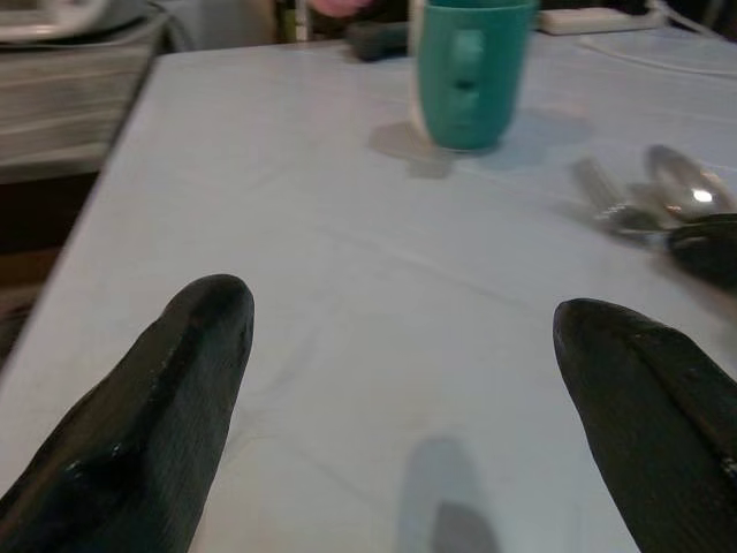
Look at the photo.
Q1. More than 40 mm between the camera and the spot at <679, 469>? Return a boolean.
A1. true

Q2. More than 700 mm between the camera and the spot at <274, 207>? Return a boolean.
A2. false

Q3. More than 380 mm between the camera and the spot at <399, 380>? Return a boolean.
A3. false

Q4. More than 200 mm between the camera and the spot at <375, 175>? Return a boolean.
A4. true

